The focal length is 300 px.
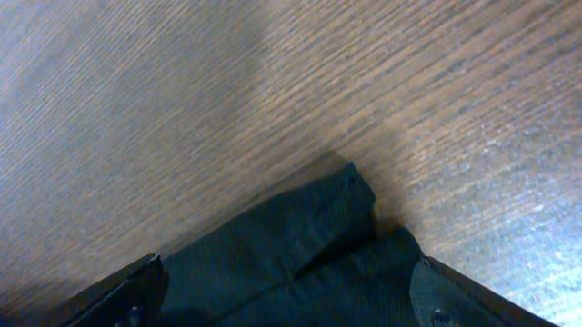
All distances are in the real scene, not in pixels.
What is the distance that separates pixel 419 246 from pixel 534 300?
3.5 centimetres

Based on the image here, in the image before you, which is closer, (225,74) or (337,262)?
(337,262)

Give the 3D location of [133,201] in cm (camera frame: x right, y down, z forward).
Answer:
(-7.6, 1.9, 14.3)

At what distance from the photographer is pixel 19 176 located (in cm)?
17.2

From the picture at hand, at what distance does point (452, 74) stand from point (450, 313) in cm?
7.5

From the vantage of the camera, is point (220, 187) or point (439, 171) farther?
point (220, 187)

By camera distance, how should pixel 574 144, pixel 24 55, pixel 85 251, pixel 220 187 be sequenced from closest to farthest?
pixel 574 144
pixel 220 187
pixel 85 251
pixel 24 55

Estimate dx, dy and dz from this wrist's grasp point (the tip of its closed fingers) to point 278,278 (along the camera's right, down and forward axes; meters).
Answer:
(-0.003, 0.009, 0.017)

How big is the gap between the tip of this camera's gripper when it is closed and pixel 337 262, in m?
0.020

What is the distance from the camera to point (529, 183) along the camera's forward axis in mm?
91

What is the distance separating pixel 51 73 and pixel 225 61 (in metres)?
0.114

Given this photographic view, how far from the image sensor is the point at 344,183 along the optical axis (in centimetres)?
10.6

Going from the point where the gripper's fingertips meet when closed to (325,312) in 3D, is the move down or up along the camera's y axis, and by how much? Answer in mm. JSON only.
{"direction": "down", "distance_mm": 19}

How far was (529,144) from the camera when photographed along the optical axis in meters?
0.092

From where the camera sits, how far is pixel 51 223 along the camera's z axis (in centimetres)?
16.2

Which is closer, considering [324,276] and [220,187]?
[324,276]

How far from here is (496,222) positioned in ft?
0.309

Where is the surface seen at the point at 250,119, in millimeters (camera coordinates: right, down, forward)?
(-16, -18, 124)

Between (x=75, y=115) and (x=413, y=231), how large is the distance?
17.5cm

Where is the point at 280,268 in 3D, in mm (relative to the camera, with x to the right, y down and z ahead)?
(-3, 40, 111)

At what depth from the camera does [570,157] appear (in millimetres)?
89

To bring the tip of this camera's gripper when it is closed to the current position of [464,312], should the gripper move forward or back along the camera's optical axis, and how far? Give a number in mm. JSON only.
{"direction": "back", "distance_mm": 26}

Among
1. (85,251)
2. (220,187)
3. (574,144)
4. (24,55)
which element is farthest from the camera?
(24,55)

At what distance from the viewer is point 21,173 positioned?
17.2 cm

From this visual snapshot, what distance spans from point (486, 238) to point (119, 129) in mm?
164

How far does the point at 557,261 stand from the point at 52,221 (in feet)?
0.737

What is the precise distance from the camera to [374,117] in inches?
4.24
